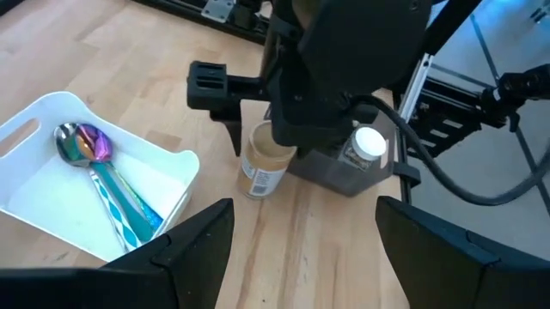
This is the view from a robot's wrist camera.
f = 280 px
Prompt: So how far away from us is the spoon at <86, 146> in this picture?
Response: It's roughly 34.0 cm from the lens.

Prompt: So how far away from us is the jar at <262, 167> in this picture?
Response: It's roughly 32.3 cm from the lens.

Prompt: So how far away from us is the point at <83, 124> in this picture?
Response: It's roughly 34.8 cm from the lens.

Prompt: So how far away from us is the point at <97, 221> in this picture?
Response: It's roughly 32.6 cm from the lens.

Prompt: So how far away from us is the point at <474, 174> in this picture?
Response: It's roughly 182.0 cm from the lens.

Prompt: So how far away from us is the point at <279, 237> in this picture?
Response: It's roughly 38.1 cm from the lens.

